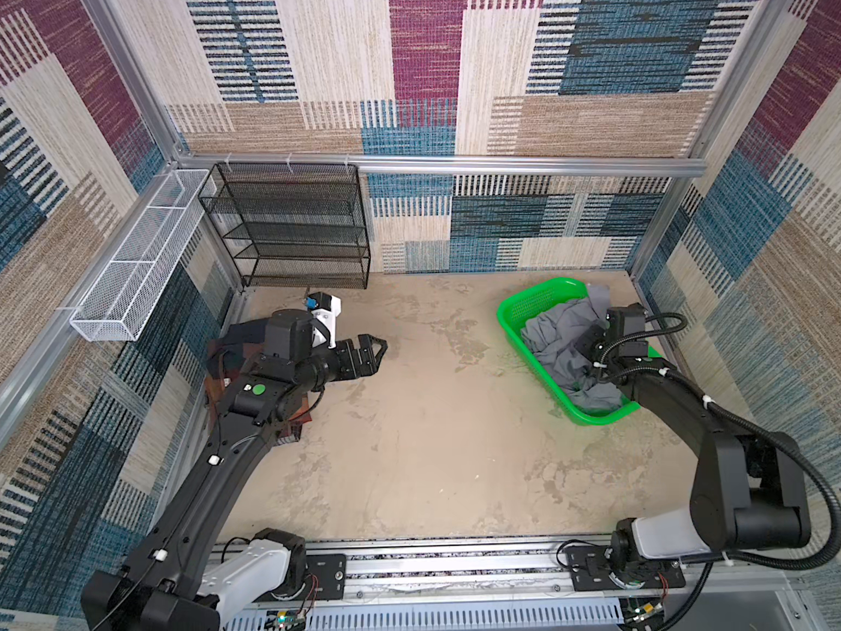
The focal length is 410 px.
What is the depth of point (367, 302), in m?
1.174
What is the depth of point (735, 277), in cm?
87.9
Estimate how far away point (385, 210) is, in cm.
110.8
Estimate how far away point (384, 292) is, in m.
1.201
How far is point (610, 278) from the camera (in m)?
1.253
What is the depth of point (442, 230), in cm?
115.9
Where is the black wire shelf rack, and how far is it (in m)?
(318, 237), 1.168 m
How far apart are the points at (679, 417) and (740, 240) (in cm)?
53.0
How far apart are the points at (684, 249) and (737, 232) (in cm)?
18.3
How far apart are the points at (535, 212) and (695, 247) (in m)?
0.392
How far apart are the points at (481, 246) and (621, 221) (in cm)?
38.9
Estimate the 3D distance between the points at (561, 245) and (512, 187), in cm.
26.1
